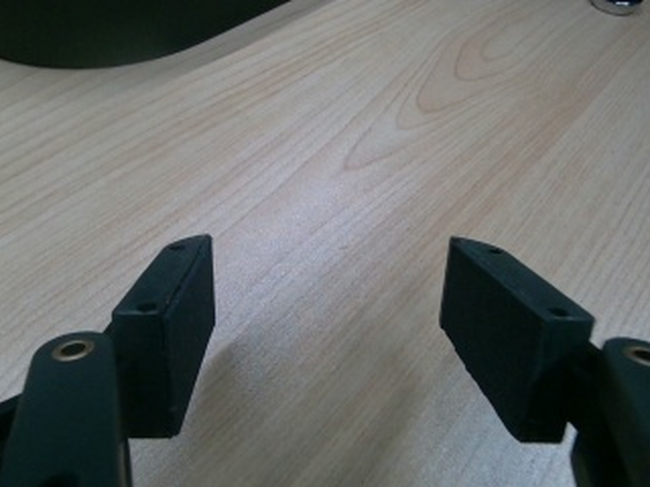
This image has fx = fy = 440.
### Give an estimate of the distance between the surface at (490, 270) and the surface at (271, 193). Answer in inches. Roughly is fine. Return JSON.
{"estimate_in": 3}

### Let me know the depth of the surface at (252, 203). Answer in inches. Roughly is fine. Return JSON.
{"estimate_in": 6}

### Between the surface at (248, 147) and the surface at (490, 270), what's closest to the camera? Return JSON.
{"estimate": "surface at (490, 270)"}

### Is it the case that the surface at (37, 65) lies farther from the camera than the surface at (90, 169)? Return JSON.
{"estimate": true}

### How far away does the surface at (472, 218) sit from the point where this was shot (inches)? Roughly is fine. Return JSON.
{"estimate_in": 6}

